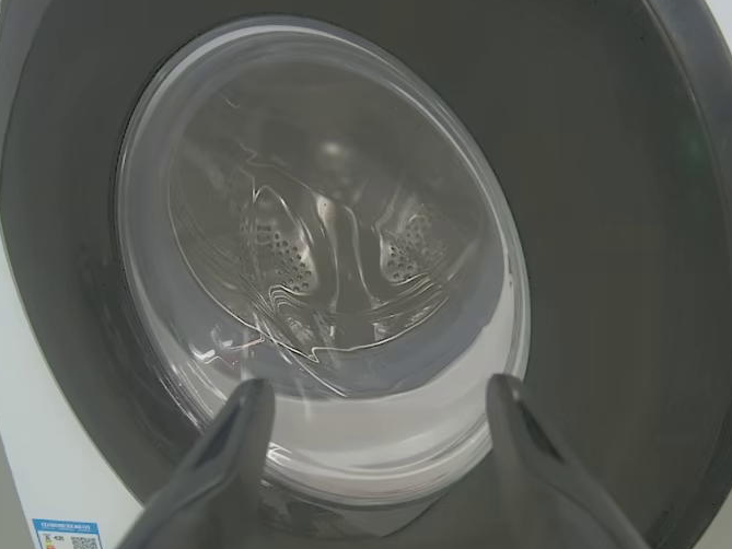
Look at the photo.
(1) Does this frame include the door?
Solution: Yep
(2) Could you check if the point at (31, 53) is closer to the camera than 200 mm?
Solution: Nope
(3) Find the depth of the point at (20, 337). Tell me briefly.
Solution: 450 mm.
